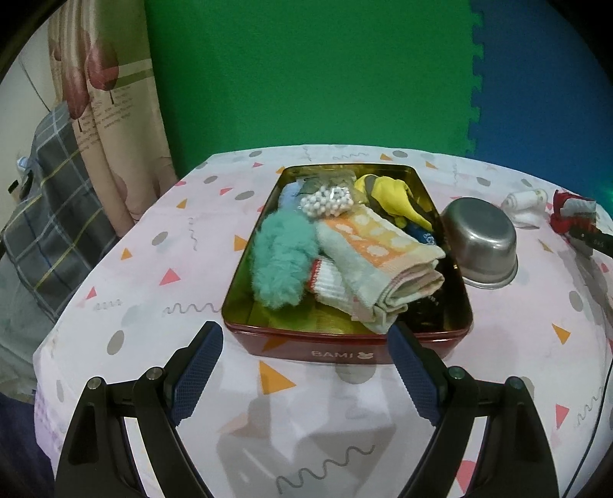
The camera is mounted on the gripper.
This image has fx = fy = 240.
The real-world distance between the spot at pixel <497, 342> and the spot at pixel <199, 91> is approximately 72.9 cm.
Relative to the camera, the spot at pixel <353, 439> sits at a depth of 12.6 cm.
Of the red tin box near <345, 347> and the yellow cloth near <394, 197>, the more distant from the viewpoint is the yellow cloth.
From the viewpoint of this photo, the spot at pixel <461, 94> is 30.3 cm away.
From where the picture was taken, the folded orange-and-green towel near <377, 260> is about 14.3 cm away.
